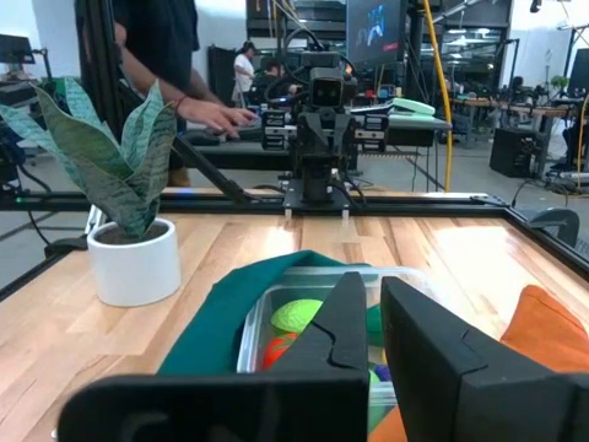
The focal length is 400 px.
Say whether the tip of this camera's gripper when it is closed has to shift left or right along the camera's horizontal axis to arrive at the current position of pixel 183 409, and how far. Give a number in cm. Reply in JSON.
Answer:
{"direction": "left", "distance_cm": 3.0}

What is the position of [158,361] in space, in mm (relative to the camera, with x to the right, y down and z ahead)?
(-123, 129, 374)

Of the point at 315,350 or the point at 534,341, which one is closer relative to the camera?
the point at 315,350

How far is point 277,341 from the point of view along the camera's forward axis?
319 millimetres

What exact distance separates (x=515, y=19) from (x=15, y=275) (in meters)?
5.47

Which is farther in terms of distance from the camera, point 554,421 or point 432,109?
point 432,109

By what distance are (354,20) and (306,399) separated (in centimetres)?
138.1

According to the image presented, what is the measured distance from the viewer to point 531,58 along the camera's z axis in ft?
14.62

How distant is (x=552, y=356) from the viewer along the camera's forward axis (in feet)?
1.12

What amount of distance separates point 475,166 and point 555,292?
4577mm

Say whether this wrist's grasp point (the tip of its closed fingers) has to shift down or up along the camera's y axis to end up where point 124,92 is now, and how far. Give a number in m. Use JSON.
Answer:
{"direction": "up", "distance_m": 0.243}

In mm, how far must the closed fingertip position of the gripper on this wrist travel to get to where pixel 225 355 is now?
202

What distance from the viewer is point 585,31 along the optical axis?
413.5cm

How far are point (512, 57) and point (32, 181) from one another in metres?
5.23

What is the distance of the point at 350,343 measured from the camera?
0.219ft

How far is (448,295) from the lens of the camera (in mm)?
474

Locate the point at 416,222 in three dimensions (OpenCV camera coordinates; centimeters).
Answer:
(22.5, 0.4, 71.4)

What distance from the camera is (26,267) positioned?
0.58 m

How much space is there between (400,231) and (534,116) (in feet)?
13.56

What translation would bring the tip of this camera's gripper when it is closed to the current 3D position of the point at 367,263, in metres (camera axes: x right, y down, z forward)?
(0.081, 0.038, 0.428)

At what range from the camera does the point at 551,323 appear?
0.36m

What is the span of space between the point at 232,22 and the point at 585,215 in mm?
4105

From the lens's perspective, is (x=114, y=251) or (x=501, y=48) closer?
(x=114, y=251)

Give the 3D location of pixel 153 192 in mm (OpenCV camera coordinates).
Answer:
(-153, -31, 451)

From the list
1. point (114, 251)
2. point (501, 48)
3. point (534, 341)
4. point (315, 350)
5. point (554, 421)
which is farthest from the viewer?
point (501, 48)

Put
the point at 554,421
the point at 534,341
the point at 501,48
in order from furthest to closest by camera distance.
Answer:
the point at 501,48 > the point at 534,341 > the point at 554,421

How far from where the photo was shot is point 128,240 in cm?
47.9
